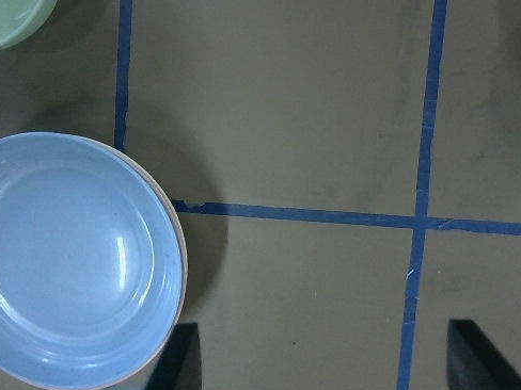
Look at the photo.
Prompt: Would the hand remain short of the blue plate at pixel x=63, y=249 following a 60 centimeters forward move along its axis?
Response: No.

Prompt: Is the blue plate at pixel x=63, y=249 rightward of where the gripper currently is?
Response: No.

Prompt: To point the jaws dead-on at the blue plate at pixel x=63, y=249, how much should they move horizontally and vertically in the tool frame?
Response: Left by 19.2 centimeters, down by 4.0 centimeters.

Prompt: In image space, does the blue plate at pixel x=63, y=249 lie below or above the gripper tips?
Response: Above.

